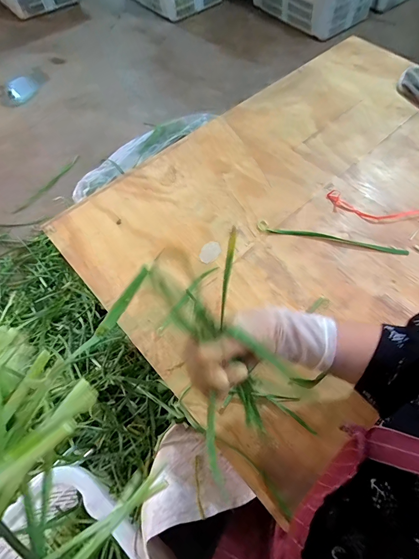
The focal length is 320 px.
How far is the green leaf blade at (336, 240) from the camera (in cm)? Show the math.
Edges: (260, 228), (409, 253)
True size ~ 25.8 cm
Size in pixels = sqrt((409 - 260)**2 + (253 - 228)**2) = 151 px
Distance from the camera = focal length * true size / size in pixels = 320 * 25.8 / 151 = 54.7 cm
